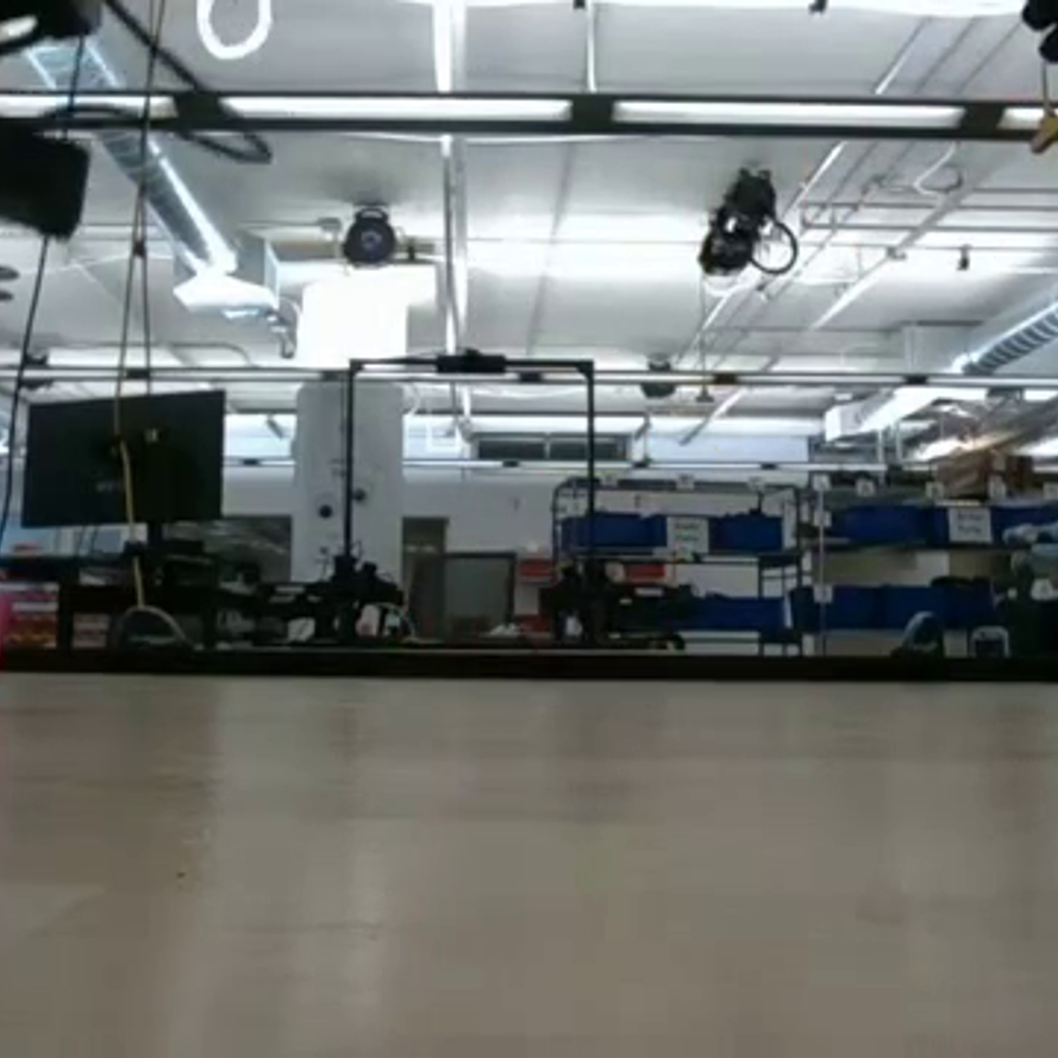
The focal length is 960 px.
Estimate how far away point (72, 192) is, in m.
0.406
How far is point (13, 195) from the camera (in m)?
0.407
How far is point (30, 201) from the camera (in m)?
0.411
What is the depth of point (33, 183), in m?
0.397
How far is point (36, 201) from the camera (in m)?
0.411
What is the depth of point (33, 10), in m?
0.379
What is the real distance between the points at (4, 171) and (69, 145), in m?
0.029
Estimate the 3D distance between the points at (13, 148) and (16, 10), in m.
0.051
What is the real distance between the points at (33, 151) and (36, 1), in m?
0.056
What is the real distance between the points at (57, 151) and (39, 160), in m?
0.008
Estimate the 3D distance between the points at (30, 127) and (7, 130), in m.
0.009
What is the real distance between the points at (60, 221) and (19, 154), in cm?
4.3
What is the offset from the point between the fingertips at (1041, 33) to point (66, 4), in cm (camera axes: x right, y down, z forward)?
-40.0, 0.1, -2.4
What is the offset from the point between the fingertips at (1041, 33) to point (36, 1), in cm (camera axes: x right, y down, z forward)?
-40.9, 0.3, -3.1
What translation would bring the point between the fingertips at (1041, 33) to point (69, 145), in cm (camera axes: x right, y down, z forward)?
-40.9, 4.7, 0.1
